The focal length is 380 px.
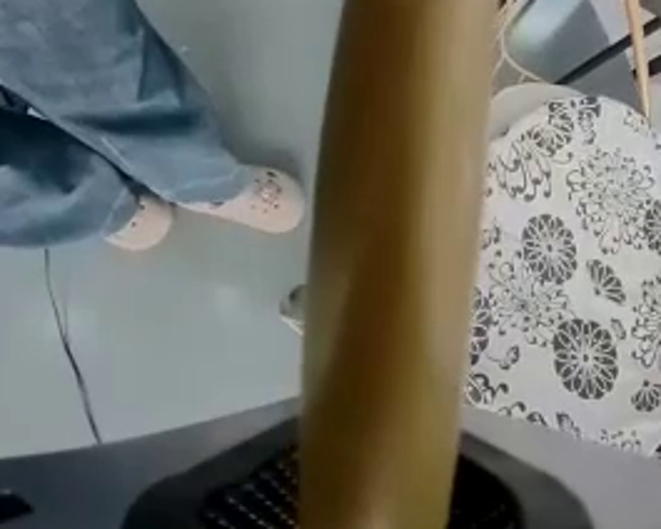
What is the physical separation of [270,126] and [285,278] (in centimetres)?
37.7

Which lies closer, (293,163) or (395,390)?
(395,390)

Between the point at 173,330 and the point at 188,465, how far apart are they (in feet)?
2.865

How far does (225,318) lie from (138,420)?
33.5 centimetres

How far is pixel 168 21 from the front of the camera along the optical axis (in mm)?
843

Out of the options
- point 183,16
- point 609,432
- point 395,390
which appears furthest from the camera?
point 183,16

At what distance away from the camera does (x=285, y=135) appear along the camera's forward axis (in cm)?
89.5

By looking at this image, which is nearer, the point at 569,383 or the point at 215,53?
the point at 569,383

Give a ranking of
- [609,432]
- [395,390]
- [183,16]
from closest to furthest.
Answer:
[395,390], [609,432], [183,16]

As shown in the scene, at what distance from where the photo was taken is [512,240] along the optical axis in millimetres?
352

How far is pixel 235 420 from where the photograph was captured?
95 millimetres

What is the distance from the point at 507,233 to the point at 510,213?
0.068 feet

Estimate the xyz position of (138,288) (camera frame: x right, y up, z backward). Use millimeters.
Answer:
(-454, -64, -862)

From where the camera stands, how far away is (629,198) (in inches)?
14.60

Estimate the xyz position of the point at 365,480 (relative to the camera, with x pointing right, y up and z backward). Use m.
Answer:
(0.006, -0.039, -0.064)

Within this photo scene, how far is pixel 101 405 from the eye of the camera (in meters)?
0.847

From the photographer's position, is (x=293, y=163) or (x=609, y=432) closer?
(x=609, y=432)

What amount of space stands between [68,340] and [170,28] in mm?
828

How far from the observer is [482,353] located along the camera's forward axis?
1.089 ft

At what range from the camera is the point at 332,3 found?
0.905 meters

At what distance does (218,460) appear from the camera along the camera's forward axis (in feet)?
0.258

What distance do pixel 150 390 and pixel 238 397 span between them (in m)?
0.209

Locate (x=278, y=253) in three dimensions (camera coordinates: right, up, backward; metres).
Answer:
(-0.125, 0.026, -0.901)
